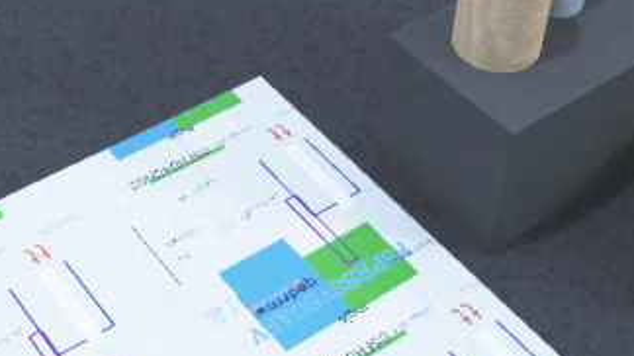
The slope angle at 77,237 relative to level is 0 degrees.
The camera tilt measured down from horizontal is 47 degrees.
